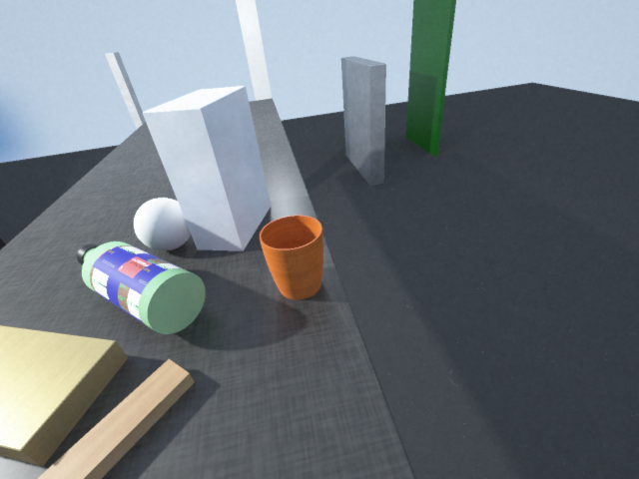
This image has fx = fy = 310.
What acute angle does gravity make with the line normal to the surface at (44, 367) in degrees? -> 0
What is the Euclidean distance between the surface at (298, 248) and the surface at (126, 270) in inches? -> 7
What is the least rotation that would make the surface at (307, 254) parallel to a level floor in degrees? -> 88
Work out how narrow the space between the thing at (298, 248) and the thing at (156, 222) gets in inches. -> 6
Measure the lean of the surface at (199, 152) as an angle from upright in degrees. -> 0
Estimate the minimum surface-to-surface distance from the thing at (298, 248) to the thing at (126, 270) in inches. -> 3
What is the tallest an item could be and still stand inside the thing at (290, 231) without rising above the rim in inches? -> 3
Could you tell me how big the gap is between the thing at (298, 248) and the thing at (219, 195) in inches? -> 3
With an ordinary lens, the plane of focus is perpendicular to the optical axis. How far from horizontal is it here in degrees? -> 55
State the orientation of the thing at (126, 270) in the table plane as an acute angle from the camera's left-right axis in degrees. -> 33
